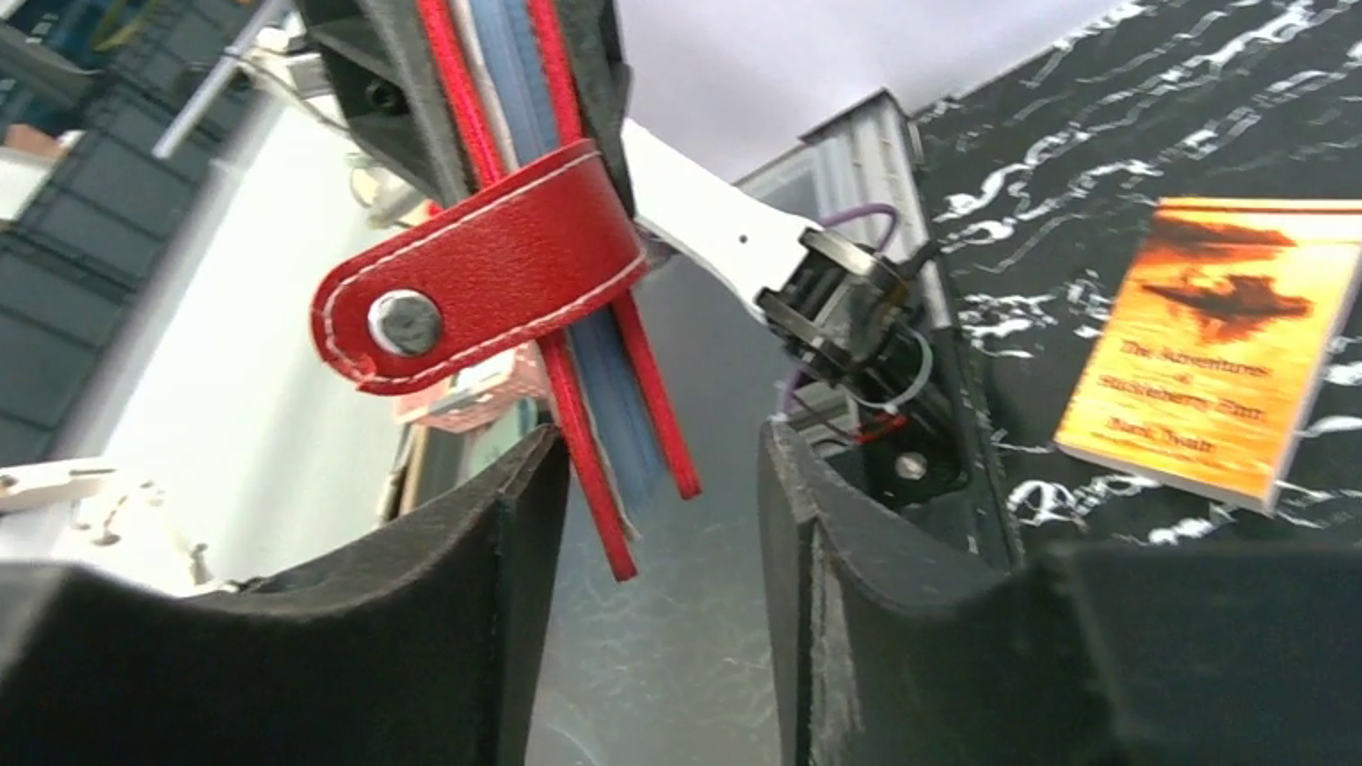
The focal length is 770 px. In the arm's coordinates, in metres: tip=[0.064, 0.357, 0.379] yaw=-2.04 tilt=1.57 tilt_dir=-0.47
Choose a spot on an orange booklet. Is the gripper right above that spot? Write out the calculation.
Orange booklet: at (1193, 397)
Where the gripper would land: (1143, 760)
Gap right in the picture ≈ 0.090 m
Gap up in the picture ≈ 0.161 m
Picture right, in the arm's axes = (cos(yaw), sin(yaw)) = (cos(-2.04), sin(-2.04)) = (-0.452, -0.892)
Picture up, in the arm's axes = (-sin(yaw), cos(yaw)) = (0.892, -0.452)
Move = gap right * picture right + gap up * picture up = 0.090 * (-0.452, -0.892) + 0.161 * (0.892, -0.452) = (0.103, -0.153) m
New position = tip + move = (0.064, 0.357) + (0.103, -0.153) = (0.167, 0.204) m
Distance to move = sqrt(0.103^2 + (-0.153)^2) = 0.184 m
Lined up (within 0.02 m)? 0.184 >= 0.02, so no
